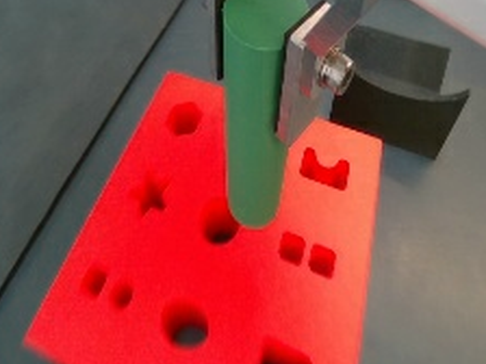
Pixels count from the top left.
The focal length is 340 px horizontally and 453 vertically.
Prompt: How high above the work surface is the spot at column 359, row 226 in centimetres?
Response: 5.0 cm

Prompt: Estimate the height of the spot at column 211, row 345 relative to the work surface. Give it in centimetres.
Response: 5.0 cm

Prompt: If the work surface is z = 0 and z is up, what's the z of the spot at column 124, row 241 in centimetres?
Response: 5.1 cm

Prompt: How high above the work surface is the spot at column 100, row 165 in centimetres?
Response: 0.0 cm

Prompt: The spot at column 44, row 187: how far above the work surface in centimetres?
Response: 1.9 cm

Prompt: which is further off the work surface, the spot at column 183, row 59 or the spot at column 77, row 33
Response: The spot at column 77, row 33

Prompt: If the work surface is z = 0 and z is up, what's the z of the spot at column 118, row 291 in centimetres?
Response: 4.3 cm

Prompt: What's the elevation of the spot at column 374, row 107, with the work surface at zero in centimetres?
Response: 3.7 cm

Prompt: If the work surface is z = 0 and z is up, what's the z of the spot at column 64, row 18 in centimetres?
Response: 8.0 cm

